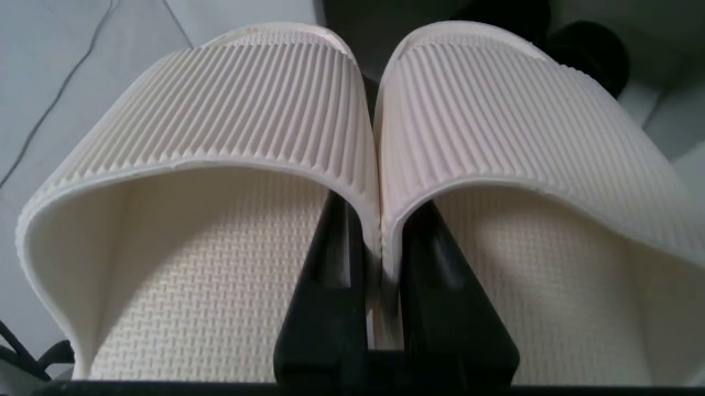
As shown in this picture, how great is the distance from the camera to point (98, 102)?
3.168 feet

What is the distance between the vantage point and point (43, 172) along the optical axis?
90.3 cm

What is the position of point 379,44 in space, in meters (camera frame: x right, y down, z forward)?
(0.037, -0.189, 0.451)

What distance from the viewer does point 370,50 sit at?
45.5 cm

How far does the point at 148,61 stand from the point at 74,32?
0.295 meters

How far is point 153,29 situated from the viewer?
1.040m

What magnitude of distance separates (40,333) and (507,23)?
1.040m

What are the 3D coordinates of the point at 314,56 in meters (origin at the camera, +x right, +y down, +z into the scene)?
(-0.014, -0.053, 0.138)

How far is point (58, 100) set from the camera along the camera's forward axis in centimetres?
98.3

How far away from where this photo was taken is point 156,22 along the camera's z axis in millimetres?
1047

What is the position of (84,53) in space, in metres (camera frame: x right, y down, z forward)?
(-0.765, -0.411, 1.036)

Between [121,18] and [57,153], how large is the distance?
453 millimetres

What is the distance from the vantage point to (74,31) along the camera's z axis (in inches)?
42.18

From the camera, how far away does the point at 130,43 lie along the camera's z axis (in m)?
1.031

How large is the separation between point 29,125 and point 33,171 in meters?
0.144

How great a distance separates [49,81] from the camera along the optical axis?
3.312 feet

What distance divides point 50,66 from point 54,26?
153 millimetres
